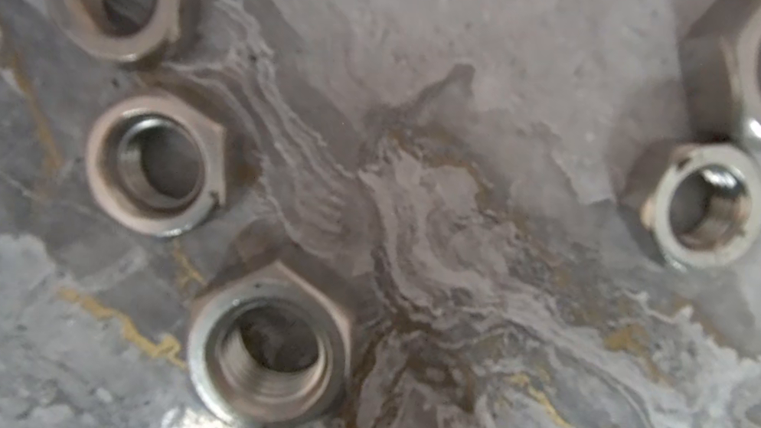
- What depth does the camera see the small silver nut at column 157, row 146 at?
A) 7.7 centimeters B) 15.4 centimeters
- A
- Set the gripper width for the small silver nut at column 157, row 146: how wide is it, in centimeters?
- 1.8 centimeters
